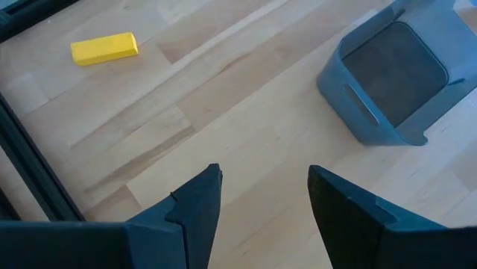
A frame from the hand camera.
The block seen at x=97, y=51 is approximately 0.028 metres in width.
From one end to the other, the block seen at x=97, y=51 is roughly 0.077 metres.
